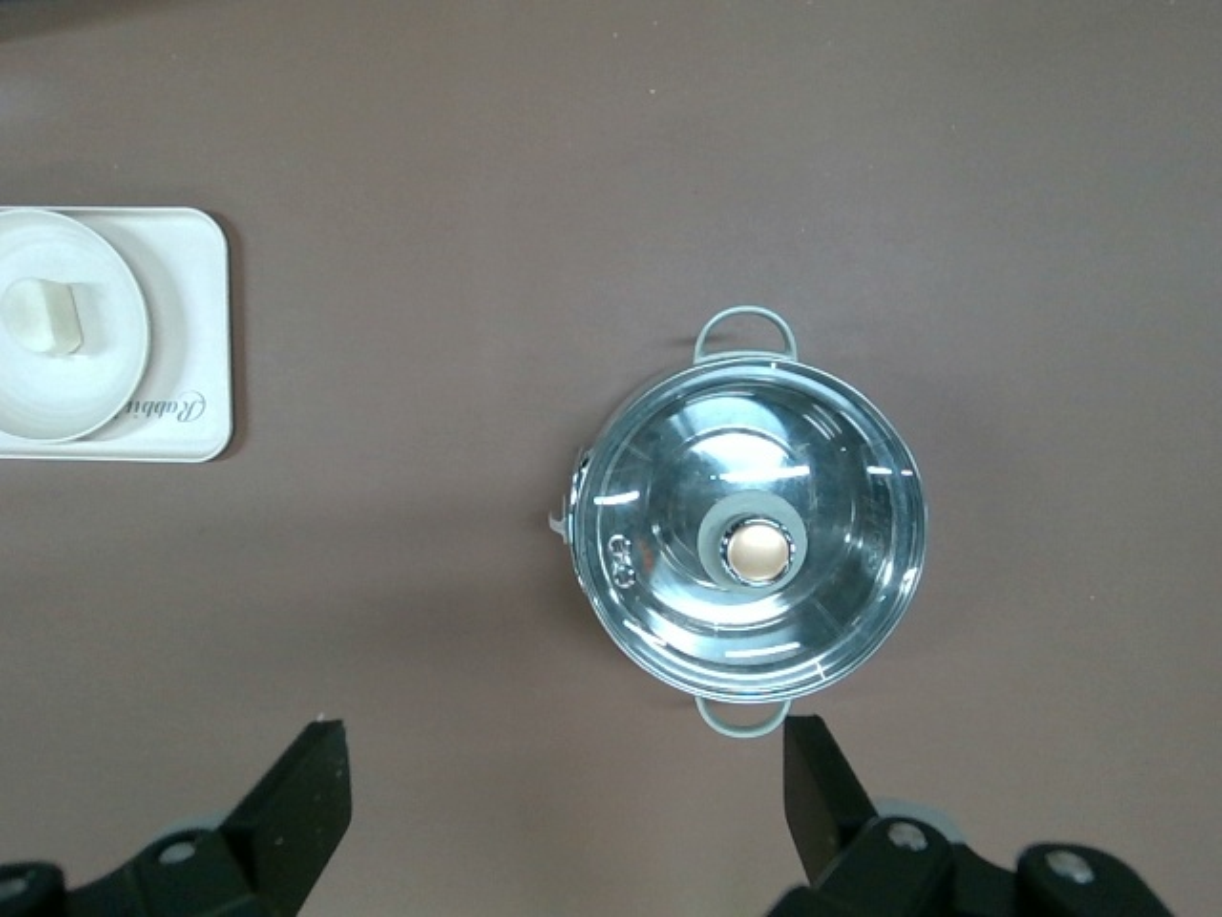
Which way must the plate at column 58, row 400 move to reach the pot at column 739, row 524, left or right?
right
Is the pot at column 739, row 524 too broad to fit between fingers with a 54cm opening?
nope
